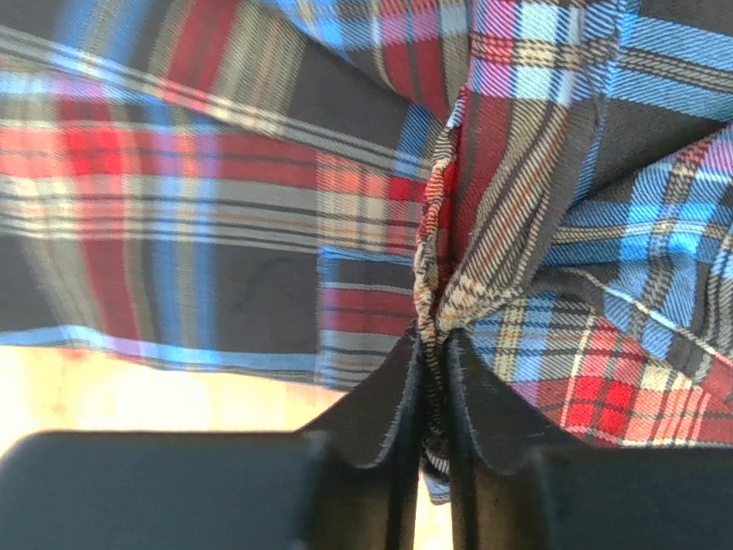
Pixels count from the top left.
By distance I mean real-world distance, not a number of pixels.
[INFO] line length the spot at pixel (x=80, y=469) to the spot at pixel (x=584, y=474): 3.3 cm
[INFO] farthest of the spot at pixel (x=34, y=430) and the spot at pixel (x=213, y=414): the spot at pixel (x=34, y=430)
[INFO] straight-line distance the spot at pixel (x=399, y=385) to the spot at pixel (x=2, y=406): 25.5 cm
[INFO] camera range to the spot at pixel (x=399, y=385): 10.2 cm
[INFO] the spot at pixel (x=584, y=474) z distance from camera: 3.9 cm
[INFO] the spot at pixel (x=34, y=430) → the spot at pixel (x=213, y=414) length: 9.8 cm
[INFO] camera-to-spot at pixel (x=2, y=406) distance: 28.2 cm
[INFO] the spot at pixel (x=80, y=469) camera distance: 3.6 cm
